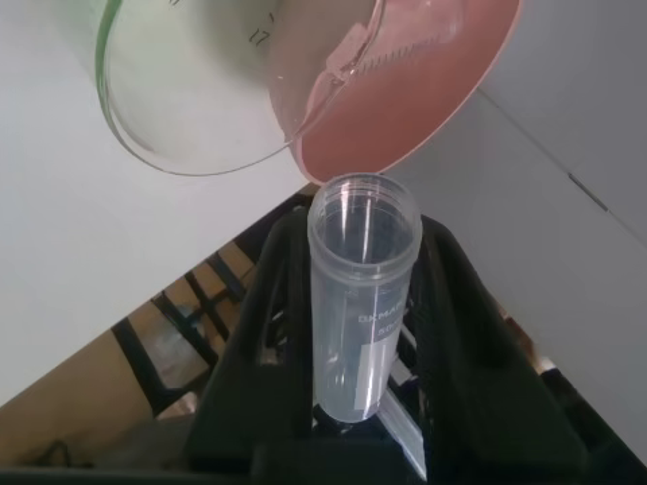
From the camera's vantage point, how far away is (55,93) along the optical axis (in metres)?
0.196

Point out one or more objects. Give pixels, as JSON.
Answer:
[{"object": "empty clear tube", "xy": [359, 291]}]

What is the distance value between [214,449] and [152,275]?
1.103 feet

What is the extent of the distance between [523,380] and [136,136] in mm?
233

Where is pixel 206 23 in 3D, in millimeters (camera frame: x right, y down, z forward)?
(-57, -108, 215)

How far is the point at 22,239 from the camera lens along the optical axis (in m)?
0.252

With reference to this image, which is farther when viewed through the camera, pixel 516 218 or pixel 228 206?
pixel 516 218

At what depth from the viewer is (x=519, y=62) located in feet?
1.185

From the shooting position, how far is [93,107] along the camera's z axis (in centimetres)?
21.3

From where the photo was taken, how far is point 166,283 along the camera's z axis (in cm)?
40.4

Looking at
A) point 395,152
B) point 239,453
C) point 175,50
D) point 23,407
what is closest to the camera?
point 239,453

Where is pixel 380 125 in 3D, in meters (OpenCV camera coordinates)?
(0.039, -0.080, 0.301)

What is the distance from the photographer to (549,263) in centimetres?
47.6

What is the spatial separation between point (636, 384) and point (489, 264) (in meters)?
0.197

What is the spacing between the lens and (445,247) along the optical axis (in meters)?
0.109

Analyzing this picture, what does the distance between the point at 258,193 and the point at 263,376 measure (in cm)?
30.6

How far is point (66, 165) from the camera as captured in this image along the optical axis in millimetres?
230

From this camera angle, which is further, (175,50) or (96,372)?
(96,372)
